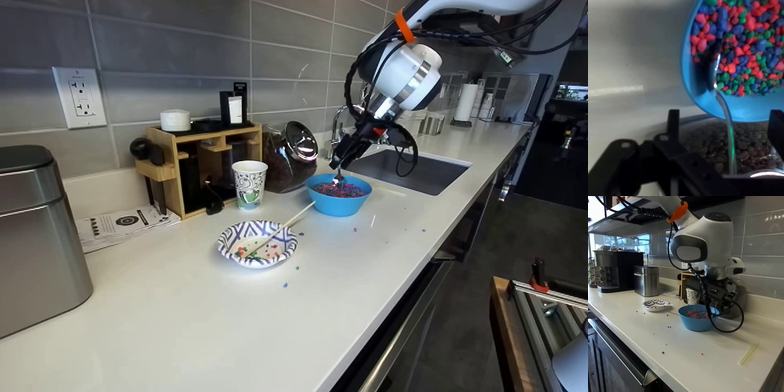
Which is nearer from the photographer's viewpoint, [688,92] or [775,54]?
[688,92]

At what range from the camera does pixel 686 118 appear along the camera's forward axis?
30.8cm

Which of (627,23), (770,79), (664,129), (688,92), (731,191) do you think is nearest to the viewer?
(731,191)

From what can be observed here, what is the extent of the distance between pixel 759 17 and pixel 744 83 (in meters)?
0.058

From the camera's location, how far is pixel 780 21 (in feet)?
0.602

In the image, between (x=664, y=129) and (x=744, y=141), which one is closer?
(x=744, y=141)

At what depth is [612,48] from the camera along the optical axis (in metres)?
0.205

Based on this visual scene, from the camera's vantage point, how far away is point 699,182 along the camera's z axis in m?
0.084

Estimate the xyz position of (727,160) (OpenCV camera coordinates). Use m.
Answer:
(0.041, 0.061, 0.234)

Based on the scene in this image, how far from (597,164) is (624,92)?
15.5 centimetres

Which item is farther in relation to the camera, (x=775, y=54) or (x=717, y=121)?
(x=717, y=121)

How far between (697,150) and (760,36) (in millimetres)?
124

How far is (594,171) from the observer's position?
95 mm

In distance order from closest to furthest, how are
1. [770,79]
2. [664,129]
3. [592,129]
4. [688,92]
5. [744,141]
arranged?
1. [688,92]
2. [770,79]
3. [744,141]
4. [592,129]
5. [664,129]

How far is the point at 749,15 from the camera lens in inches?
6.74

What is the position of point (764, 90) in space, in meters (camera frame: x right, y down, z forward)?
(0.072, -0.007, 0.221)

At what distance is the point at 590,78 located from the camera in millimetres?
225

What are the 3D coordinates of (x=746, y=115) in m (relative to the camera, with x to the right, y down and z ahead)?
(0.055, 0.016, 0.217)

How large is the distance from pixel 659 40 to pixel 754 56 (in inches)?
3.25

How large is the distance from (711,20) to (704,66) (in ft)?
0.131

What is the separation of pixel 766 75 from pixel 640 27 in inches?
4.58

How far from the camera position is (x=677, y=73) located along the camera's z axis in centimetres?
24.6

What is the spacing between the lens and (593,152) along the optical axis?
31.8 cm
